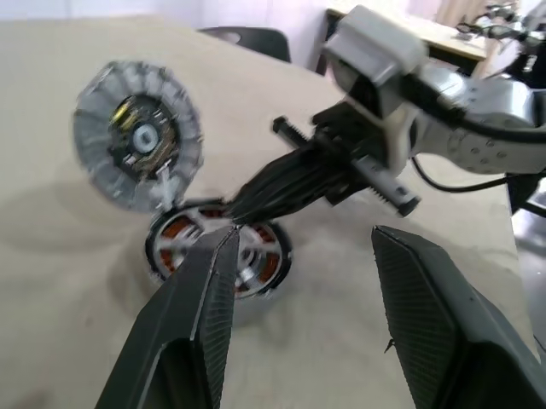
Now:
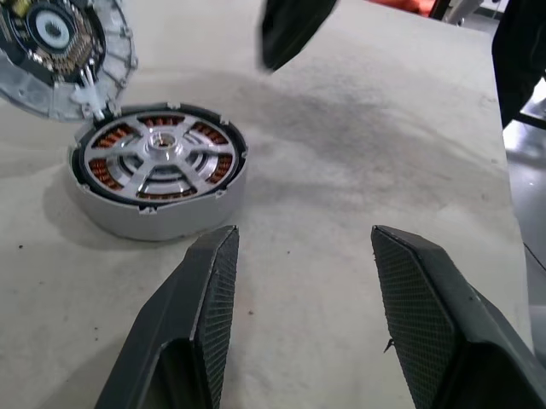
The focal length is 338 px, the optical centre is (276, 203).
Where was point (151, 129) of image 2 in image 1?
[209, 221]
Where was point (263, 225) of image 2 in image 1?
[301, 321]
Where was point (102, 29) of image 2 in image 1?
[181, 136]
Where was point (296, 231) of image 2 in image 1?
[331, 330]
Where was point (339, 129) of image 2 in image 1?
[367, 229]
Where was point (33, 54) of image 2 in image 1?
[128, 158]
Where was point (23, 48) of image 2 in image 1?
[121, 154]
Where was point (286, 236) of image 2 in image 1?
[322, 334]
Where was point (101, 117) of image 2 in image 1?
[169, 208]
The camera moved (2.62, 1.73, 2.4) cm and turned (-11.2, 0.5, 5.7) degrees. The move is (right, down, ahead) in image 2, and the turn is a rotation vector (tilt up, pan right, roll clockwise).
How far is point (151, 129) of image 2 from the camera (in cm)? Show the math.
Same point in image 1: (209, 221)
Lens distortion: small
Corrected for the turn = (209, 221) rotated by (11.2, -0.5, -5.7) degrees = (204, 161)
Parallax in x = 204 - 151 = 53 px
Pixels from centre = 204 - 276 = -72 px
Depth = (focal length · move right - pixels from centre · move ahead) / parallax = (338 · 2.62 - (-72) · 2.4) / 53 = (885.56 - (-172.8)) / 53 = 1058.36 / 53 = 20.0 cm
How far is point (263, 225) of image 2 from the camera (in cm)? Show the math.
Same point in image 1: (301, 321)
Lens distortion: small
Corrected for the turn = (301, 321) rotated by (11.2, -0.5, -5.7) degrees = (305, 248)
Parallax in x = 305 - 263 = 42 px
Pixels from centre = 305 - 276 = 29 px
Depth = (focal length · move right - pixels from centre · move ahead) / parallax = (338 · 2.62 - 29 · 2.4) / 42 = (885.56 - 69.6) / 42 = 815.96 / 42 = 19.4 cm
